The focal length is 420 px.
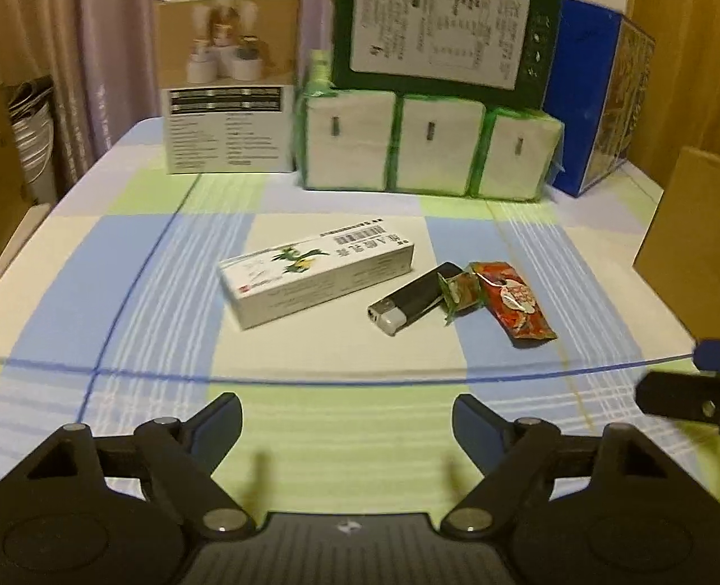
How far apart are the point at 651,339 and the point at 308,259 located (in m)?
0.267

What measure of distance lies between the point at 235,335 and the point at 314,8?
1.234 meters

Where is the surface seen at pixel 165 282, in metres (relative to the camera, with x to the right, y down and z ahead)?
(-0.136, -0.007, 0.270)

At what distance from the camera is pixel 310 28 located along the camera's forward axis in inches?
43.74

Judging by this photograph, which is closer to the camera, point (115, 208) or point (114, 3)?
point (115, 208)

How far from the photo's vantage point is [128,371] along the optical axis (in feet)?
0.696

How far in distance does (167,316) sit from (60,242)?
0.156 meters

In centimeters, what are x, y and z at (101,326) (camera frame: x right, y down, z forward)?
(-16.7, 2.1, 23.4)

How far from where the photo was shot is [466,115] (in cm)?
34.6

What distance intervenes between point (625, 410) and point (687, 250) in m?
0.162

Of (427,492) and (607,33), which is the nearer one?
(427,492)

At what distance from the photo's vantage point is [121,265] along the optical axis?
0.279m

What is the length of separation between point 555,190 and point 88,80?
141.9 cm

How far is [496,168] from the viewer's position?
383mm

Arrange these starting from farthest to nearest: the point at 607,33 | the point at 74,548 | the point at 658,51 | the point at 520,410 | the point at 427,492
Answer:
1. the point at 658,51
2. the point at 607,33
3. the point at 520,410
4. the point at 427,492
5. the point at 74,548

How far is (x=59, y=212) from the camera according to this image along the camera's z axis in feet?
1.068

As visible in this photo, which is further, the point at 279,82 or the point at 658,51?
the point at 658,51

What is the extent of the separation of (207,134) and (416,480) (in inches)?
13.82

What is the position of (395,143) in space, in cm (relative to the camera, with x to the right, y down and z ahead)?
(3.2, -13.4, 36.0)

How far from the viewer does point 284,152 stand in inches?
15.37

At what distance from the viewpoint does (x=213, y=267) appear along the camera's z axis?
0.941 ft

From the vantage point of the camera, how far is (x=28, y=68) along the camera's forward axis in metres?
0.974

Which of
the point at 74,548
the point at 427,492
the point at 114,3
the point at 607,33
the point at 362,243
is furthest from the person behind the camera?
the point at 114,3
